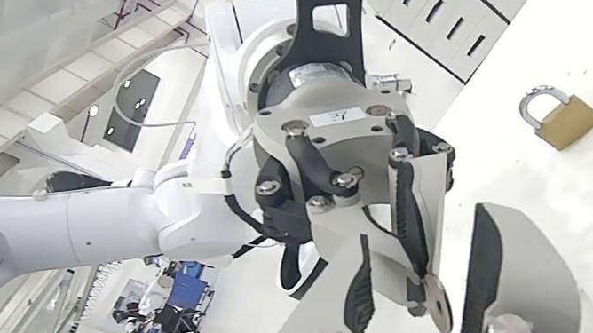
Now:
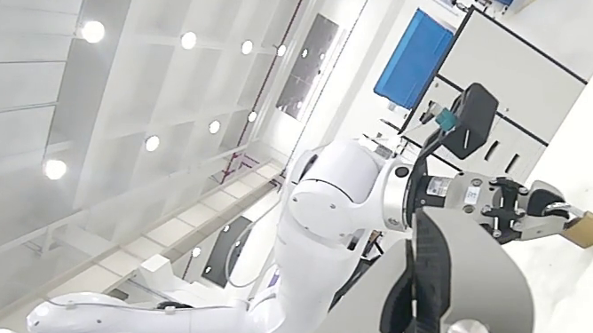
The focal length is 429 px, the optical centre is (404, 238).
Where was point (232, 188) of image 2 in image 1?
[128, 35]
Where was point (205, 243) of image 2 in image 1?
[103, 101]
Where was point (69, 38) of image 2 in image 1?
out of view
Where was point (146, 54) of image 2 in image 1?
out of view
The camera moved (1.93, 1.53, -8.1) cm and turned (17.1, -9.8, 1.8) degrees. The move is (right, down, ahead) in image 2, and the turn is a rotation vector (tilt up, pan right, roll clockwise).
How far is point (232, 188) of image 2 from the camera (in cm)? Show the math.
Same point in image 1: (128, 35)
Lens distortion: too large to triangulate
Depth by eye ≈ 646.0 cm
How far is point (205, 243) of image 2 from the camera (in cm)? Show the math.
Same point in image 1: (103, 101)
Lens distortion: too large to triangulate
Depth by eye ≈ 614.9 cm
